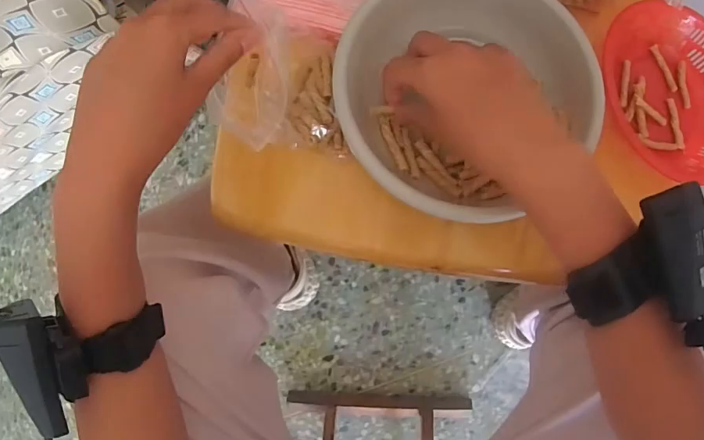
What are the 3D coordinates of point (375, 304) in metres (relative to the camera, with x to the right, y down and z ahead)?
(0.040, 0.144, 0.814)

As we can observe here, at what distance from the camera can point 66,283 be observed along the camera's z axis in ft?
0.727

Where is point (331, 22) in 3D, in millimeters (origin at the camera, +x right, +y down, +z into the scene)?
(-17, -158, 363)

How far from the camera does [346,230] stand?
1.252ft

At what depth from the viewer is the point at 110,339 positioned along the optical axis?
0.725 feet

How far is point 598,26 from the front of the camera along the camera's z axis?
37.7cm

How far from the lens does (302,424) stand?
0.817 meters

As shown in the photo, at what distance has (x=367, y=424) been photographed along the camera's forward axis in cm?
80.0

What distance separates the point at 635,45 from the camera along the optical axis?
0.359m

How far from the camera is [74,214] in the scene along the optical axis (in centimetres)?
21.6

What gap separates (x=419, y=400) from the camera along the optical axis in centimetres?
76.9
